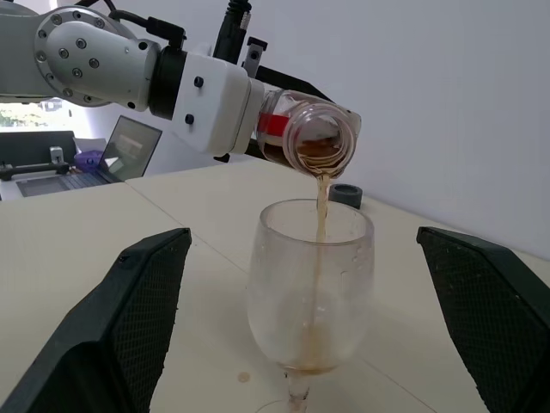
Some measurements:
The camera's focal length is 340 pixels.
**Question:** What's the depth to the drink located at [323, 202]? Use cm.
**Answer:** 19.2 cm

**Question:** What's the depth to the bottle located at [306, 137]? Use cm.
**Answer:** 17.5 cm

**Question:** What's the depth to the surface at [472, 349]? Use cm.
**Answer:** 7.7 cm

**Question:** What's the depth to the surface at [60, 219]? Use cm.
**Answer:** 52.8 cm

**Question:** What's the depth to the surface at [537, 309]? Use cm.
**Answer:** 6.1 cm

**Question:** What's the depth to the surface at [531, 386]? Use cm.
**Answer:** 6.2 cm

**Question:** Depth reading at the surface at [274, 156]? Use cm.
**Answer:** 19.5 cm

